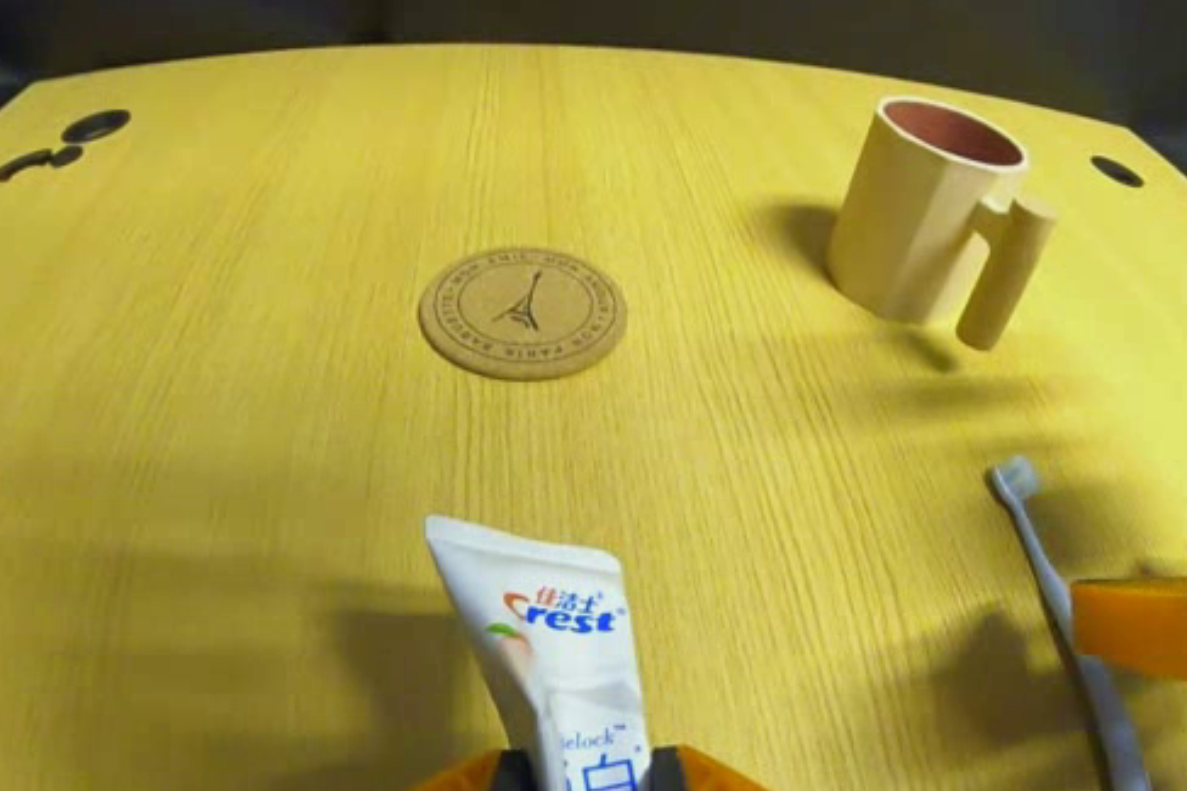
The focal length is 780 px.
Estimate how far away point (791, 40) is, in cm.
55.2
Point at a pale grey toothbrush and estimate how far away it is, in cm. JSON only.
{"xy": [1120, 763], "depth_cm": 19.5}
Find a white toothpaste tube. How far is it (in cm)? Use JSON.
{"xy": [560, 692], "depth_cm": 12.8}
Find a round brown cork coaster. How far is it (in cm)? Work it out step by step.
Position in the image: (521, 315)
Edge pixels: (419, 315), (626, 315)
Apparent size = 626 - 419 = 207 px
Physical size ≈ 9.0 cm
Distance = focal length * physical size / apparent size = 780 * 9.0 / 207 = 33.9 cm
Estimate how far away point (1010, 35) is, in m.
0.532
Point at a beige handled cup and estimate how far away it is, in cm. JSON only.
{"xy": [923, 215], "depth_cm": 31.4}
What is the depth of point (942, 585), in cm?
25.2
